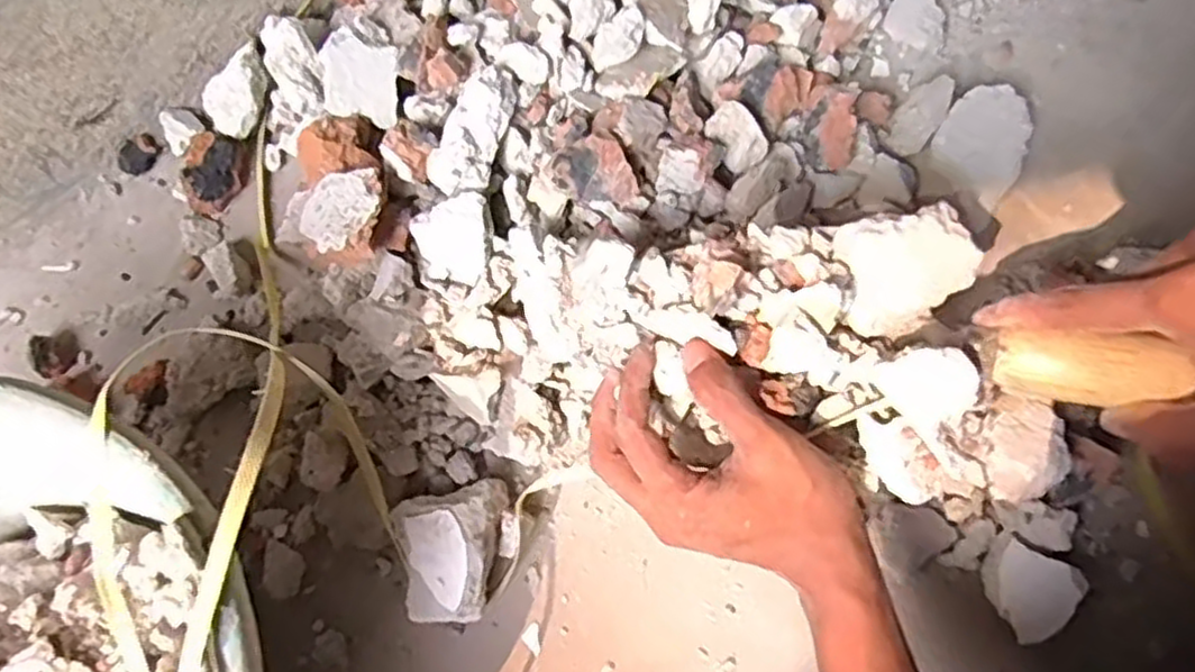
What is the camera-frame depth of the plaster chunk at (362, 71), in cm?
50.7
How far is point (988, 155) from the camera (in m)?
0.50
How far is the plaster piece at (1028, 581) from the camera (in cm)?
44.7
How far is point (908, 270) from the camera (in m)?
0.36
